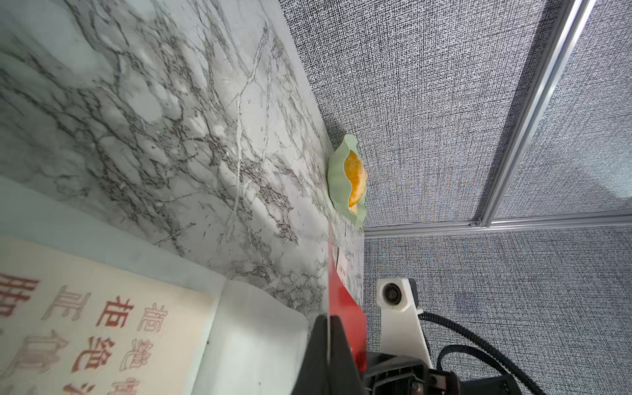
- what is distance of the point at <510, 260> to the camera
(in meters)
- I'd estimate 0.759 m.
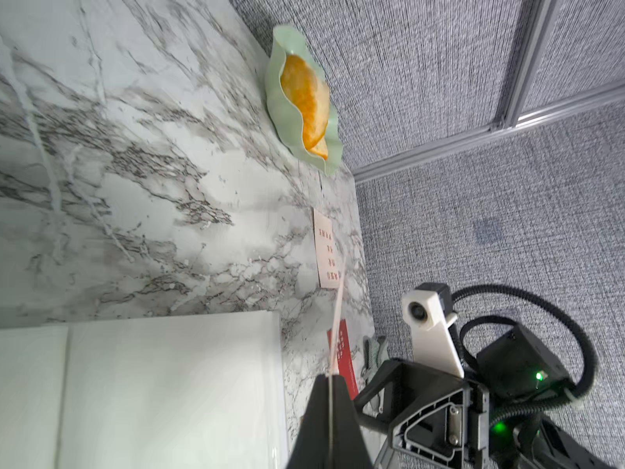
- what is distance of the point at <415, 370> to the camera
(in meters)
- I'd estimate 0.235 m.
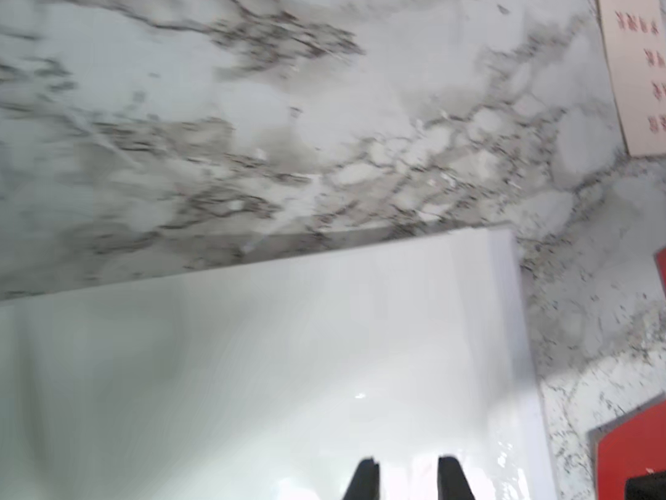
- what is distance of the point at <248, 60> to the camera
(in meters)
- I'd estimate 0.185 m.
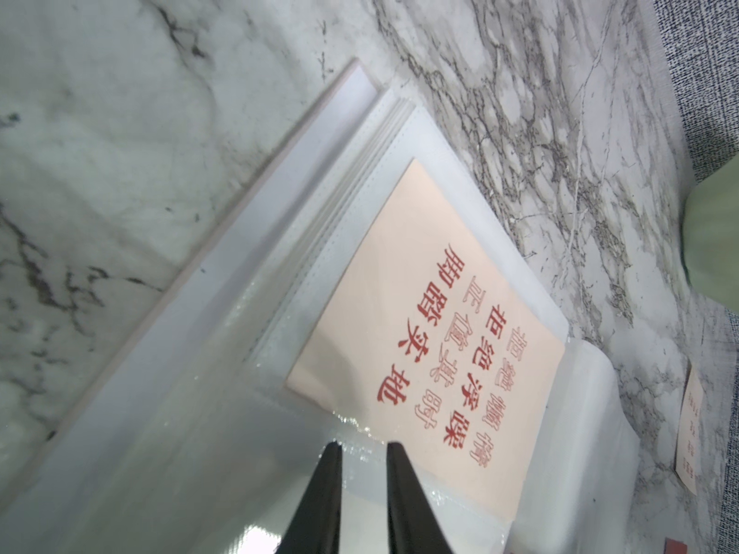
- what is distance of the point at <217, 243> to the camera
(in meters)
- I'd estimate 0.094 m.
